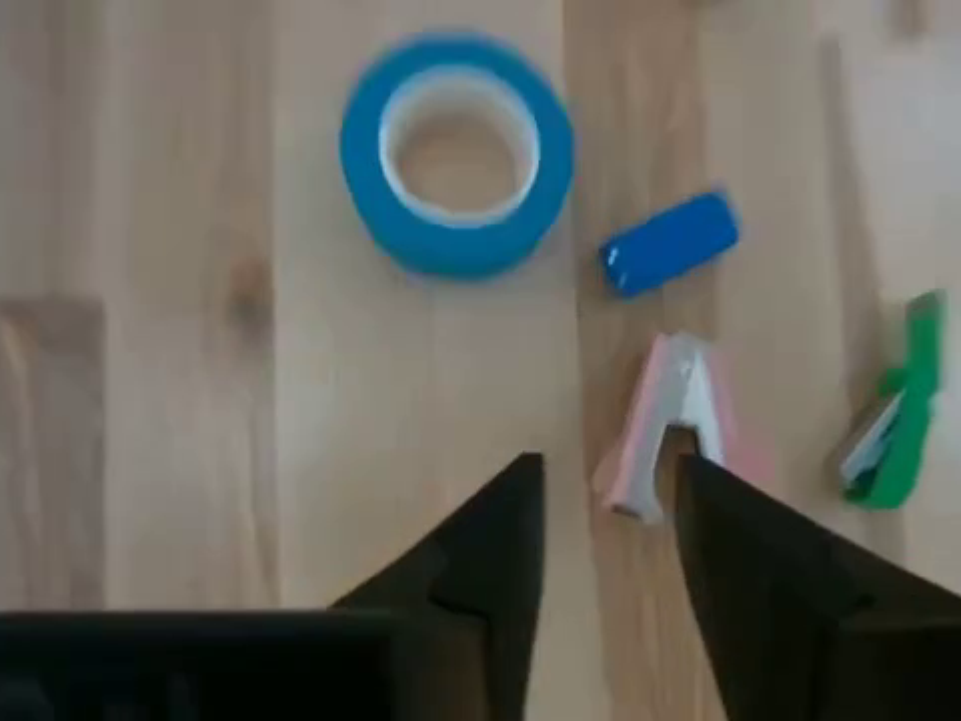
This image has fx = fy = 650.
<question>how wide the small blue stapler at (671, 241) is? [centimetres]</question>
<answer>1.9 cm</answer>
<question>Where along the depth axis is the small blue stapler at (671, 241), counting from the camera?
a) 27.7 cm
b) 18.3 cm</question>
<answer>b)</answer>
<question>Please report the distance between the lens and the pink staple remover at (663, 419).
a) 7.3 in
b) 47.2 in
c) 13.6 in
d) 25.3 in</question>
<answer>a)</answer>
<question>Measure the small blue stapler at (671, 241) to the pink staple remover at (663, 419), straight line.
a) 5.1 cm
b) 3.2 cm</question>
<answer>a)</answer>
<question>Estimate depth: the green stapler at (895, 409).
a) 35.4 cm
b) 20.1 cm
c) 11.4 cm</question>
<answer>b)</answer>
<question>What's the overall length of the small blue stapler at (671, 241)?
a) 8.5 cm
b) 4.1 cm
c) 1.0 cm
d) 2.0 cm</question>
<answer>b)</answer>
